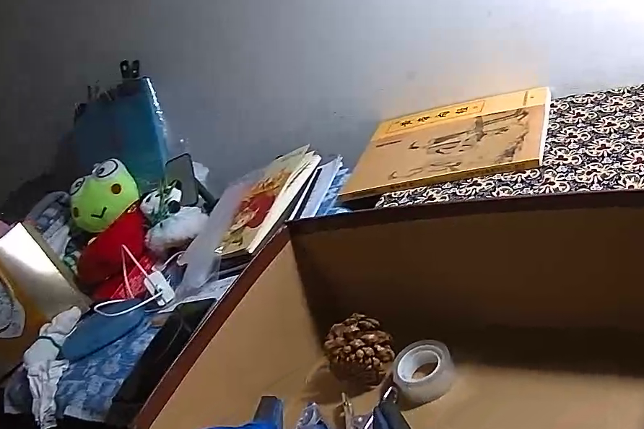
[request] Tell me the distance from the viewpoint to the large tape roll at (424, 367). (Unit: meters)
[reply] 0.371 meters.
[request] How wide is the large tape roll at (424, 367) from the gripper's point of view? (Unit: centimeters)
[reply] 4.2 centimeters.
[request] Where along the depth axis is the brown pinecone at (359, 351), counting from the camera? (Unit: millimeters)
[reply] 363 millimeters.
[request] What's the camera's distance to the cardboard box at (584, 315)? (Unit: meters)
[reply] 0.325 meters.
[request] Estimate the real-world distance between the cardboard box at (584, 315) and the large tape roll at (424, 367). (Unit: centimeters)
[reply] 11.7 centimeters.
